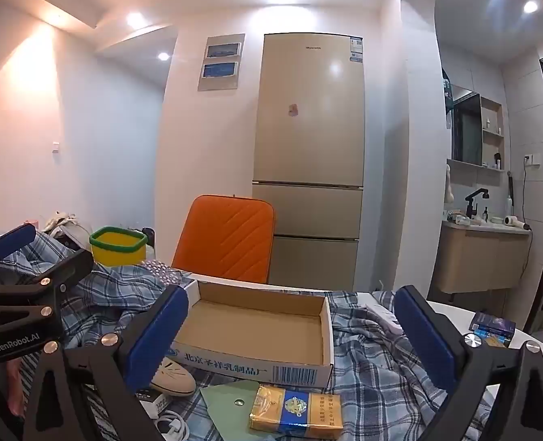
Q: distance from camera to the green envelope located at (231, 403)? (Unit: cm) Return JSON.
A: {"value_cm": 20.9}
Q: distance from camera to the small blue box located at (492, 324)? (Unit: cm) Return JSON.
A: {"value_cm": 28.5}
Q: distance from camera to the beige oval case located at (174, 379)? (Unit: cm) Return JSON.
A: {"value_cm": 20.3}
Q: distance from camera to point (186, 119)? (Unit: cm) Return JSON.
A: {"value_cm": 170.9}
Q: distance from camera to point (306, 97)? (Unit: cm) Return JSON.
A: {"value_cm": 107.6}
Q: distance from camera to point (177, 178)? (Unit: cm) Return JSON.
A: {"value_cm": 178.4}
